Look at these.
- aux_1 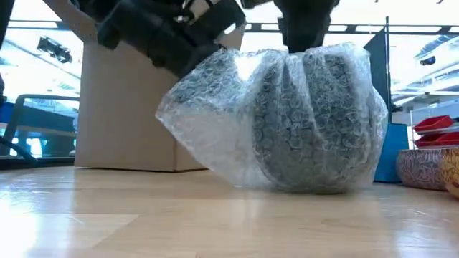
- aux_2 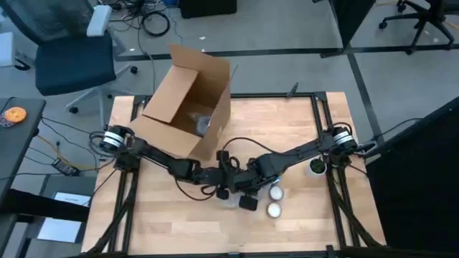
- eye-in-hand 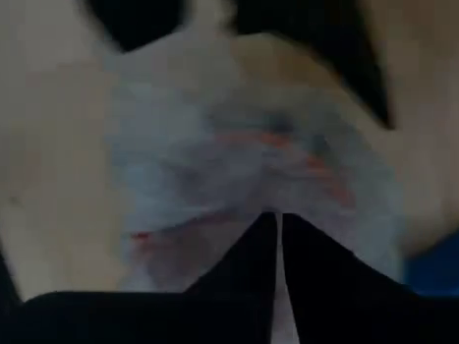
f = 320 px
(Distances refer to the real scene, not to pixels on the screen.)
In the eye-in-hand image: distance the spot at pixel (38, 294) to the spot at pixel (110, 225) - 8 cm
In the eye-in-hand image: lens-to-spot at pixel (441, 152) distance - 19 cm
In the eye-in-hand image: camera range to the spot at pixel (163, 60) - 21 cm
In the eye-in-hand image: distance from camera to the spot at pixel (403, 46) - 19 cm
